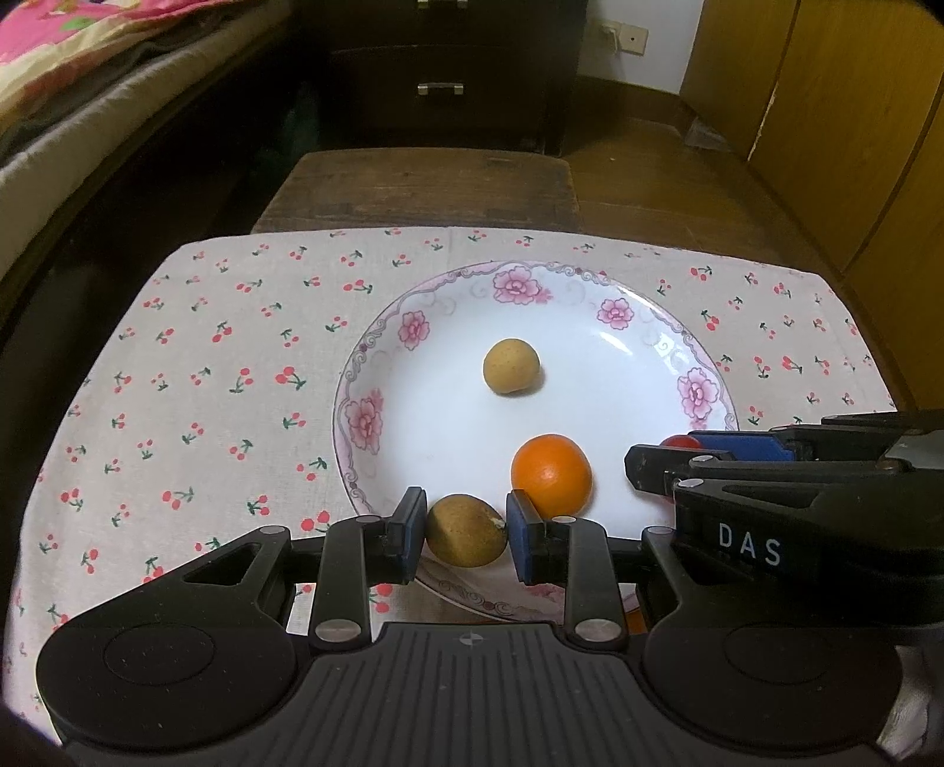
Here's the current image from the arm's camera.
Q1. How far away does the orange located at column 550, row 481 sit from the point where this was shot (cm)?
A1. 16.8 centimetres

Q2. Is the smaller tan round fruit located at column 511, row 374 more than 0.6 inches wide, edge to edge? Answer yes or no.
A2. yes

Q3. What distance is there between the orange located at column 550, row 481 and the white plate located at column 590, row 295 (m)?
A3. 0.120 metres

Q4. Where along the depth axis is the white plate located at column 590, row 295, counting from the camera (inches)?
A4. 9.4 inches

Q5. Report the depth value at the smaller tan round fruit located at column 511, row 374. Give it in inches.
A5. 8.2 inches

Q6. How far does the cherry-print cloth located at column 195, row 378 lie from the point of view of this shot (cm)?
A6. 22.5 centimetres

